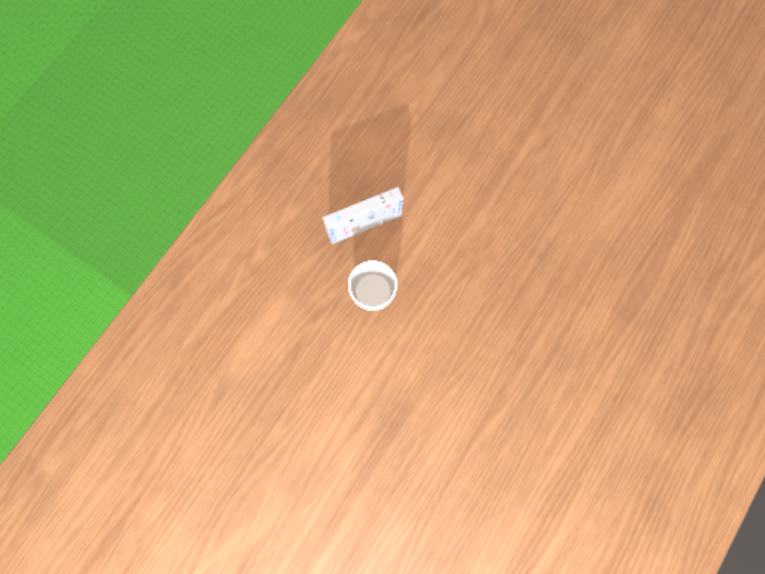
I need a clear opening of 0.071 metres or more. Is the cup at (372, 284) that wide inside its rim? No
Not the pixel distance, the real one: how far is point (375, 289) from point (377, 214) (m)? 0.076
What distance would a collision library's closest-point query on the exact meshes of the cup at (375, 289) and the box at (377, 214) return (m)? 0.041
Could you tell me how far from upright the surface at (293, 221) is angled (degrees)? 90
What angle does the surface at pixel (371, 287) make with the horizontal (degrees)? 0
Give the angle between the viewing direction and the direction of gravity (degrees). 12
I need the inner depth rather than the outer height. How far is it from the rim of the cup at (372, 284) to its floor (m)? 0.032
